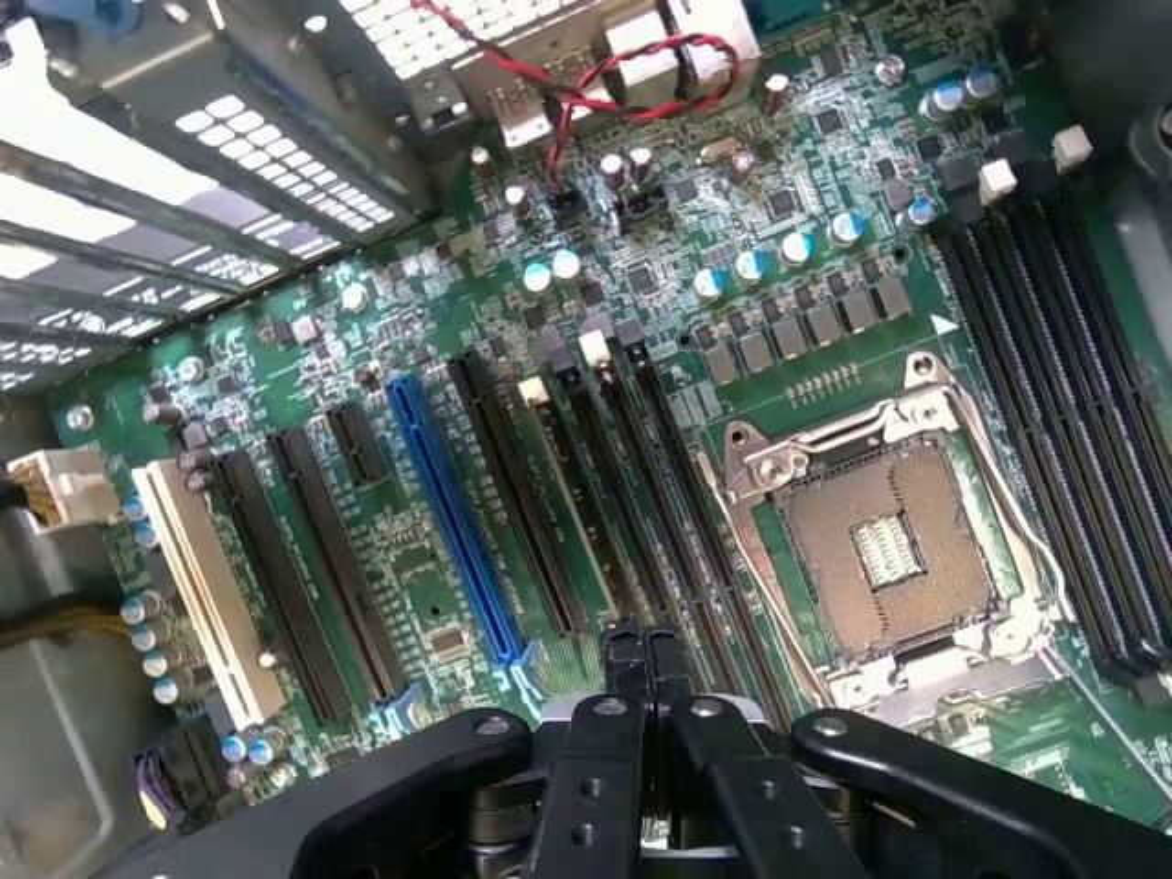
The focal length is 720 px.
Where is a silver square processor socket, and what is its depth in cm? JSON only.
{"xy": [890, 541], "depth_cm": 21.2}
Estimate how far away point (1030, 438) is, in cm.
20.4
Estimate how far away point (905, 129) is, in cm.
20.5
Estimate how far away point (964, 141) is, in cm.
20.4
